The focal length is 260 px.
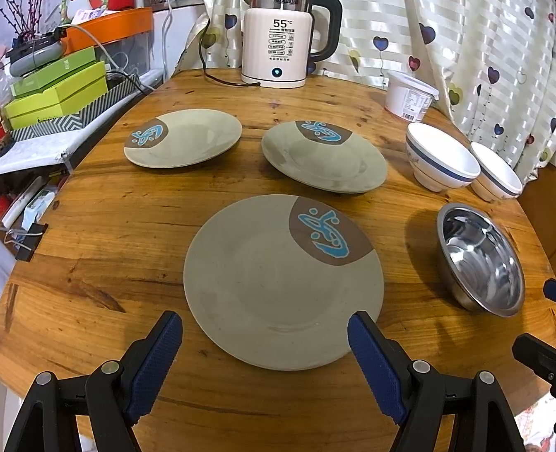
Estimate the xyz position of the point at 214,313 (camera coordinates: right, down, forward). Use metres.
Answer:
(-0.041, 0.057, 0.154)

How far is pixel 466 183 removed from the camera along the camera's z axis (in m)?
0.243

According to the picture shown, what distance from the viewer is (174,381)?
0.425 ft

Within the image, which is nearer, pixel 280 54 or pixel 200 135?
pixel 200 135

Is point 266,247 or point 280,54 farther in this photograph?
point 280,54

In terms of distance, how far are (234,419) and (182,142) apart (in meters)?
0.296

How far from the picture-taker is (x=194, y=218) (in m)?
0.220

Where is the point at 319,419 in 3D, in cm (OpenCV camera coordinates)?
(2.8, 11.9, 12.3)

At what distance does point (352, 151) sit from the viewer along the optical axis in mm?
305

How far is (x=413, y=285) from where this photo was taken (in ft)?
0.643

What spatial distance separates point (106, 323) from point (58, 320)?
0.172ft

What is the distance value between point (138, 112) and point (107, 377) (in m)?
0.447

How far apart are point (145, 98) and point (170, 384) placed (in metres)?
0.508

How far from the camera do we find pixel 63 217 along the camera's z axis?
8.13 inches

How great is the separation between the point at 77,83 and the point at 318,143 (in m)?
0.470

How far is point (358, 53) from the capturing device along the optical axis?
1.888 ft

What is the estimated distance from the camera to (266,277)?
7.23 inches

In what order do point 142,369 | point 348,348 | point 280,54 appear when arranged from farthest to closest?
point 280,54
point 348,348
point 142,369

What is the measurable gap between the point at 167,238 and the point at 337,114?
352 millimetres

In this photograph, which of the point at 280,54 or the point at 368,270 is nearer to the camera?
the point at 368,270

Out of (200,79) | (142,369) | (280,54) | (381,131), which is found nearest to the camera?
(142,369)

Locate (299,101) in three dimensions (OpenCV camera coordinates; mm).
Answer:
(42, -229, 429)

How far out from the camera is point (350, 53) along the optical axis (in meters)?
0.566
